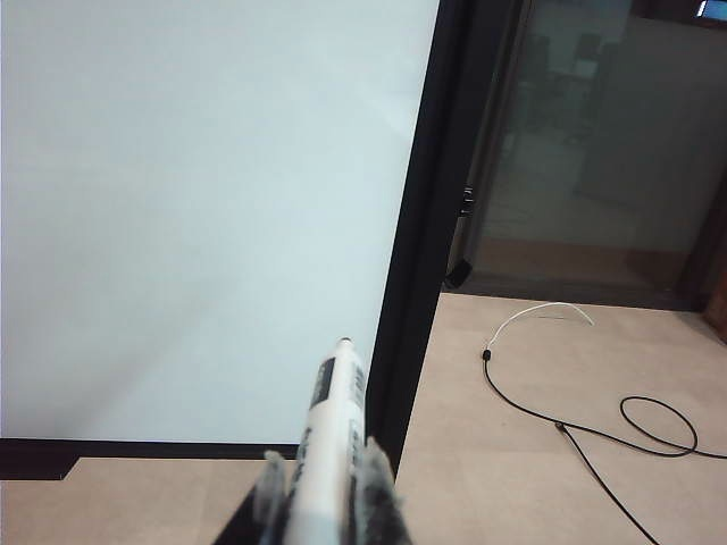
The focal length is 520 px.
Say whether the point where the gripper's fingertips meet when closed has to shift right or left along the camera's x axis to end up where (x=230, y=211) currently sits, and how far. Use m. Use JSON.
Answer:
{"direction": "left", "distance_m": 0.081}

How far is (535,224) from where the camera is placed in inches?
90.45

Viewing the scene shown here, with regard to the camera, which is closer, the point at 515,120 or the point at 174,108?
the point at 174,108

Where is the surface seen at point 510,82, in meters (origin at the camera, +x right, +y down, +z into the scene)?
(0.543, -0.729, 2.004)

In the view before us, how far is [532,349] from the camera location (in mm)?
2051

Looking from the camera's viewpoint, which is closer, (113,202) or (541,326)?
(113,202)

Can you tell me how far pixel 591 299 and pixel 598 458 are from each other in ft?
3.663

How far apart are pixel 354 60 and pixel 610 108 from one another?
2.086m

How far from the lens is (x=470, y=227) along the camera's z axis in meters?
2.288

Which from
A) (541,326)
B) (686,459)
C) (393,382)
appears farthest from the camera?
(541,326)

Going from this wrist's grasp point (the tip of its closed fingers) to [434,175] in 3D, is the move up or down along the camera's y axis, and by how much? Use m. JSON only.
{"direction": "up", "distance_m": 0.098}

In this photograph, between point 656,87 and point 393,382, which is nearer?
point 393,382

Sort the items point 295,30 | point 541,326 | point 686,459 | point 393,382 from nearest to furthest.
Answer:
point 295,30, point 393,382, point 686,459, point 541,326

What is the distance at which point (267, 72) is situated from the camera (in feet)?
0.979

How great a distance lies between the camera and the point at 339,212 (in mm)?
342

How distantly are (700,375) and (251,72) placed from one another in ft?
7.354

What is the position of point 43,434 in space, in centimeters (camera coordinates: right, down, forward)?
(-24.6, 12.3, 39.1)

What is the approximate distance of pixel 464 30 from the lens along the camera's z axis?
29.2 cm

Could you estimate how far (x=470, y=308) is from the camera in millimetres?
2304

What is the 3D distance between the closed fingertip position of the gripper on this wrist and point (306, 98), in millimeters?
255

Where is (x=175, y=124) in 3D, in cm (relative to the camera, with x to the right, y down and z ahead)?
(-11.4, -8.6, 30.5)

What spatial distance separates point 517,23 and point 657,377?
4.677 feet

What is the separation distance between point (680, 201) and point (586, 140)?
55.2cm

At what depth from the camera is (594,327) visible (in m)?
2.293

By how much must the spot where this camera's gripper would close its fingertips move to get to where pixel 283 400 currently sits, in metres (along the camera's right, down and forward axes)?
(-0.059, 0.064, 0.309)

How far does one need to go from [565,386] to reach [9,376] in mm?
1788

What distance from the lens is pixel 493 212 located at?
2258 mm
